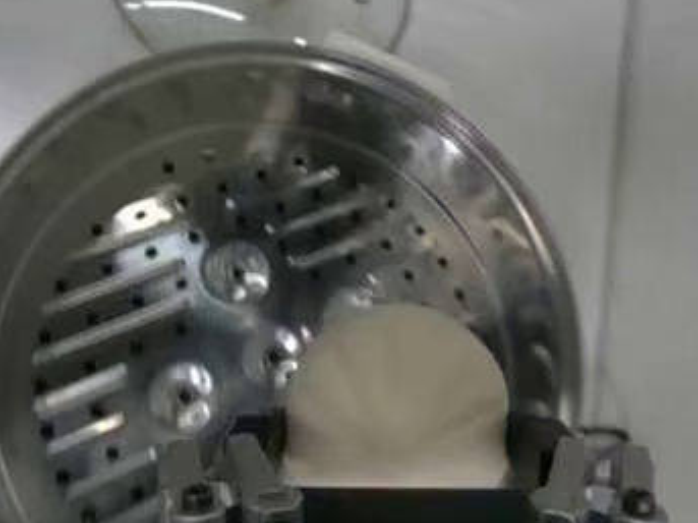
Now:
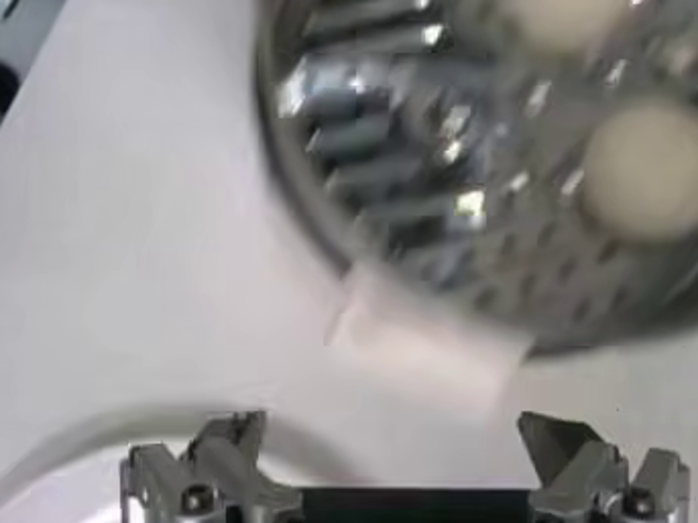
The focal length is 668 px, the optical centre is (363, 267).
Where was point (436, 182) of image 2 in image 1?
hidden
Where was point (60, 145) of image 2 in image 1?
out of view
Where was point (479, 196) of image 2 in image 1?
hidden
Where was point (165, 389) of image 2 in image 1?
out of view
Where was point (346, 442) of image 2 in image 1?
out of view
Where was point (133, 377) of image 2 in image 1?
out of view
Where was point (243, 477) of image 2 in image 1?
on the gripper
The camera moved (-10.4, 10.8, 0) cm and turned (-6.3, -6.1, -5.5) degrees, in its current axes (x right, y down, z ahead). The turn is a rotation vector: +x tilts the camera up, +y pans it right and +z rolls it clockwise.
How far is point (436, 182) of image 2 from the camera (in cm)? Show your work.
In image 1: hidden, so can't triangulate
Depth ~ 35.8 cm
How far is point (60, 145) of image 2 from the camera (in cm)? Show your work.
In image 1: out of view, so can't triangulate
Depth ~ 47.5 cm
